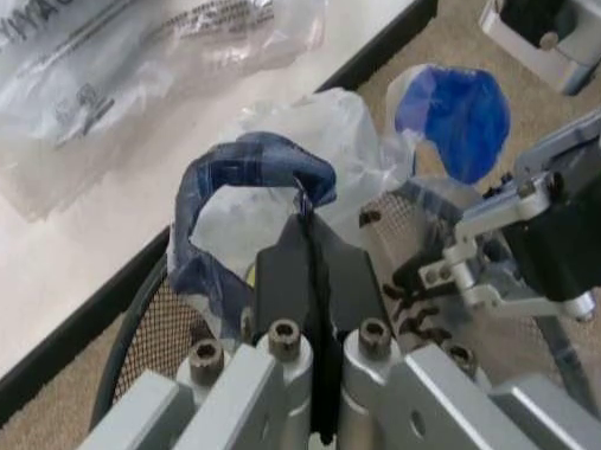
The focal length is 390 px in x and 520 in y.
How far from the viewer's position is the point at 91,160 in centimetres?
34.6

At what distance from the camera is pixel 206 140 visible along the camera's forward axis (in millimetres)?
505

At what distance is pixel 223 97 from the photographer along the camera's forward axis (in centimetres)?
49.5

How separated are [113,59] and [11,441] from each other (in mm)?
392

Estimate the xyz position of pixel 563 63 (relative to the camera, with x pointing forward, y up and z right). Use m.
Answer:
(0.144, 0.043, 0.093)

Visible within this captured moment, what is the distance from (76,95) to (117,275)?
225mm

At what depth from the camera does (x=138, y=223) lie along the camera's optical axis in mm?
483

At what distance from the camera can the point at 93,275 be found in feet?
1.540

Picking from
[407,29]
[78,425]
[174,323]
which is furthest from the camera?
[407,29]

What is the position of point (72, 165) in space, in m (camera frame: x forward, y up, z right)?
(0.335, 0.041, -0.208)

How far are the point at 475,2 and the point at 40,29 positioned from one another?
2.438 feet

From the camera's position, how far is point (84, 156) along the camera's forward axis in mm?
340

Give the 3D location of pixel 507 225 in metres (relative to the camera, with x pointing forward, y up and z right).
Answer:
(0.157, 0.000, 0.081)

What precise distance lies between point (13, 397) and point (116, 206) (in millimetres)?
231

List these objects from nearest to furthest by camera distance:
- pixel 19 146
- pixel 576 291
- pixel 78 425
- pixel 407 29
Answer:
pixel 576 291 < pixel 19 146 < pixel 78 425 < pixel 407 29

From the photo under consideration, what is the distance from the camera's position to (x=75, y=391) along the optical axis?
0.476 m

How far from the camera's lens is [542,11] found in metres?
0.134

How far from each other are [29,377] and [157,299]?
373 mm

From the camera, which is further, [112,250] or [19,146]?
[112,250]

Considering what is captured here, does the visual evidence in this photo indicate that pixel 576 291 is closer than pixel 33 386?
Yes

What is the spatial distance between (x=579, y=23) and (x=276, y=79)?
1.450 ft

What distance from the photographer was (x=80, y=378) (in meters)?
0.483

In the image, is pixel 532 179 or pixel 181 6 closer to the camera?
pixel 532 179
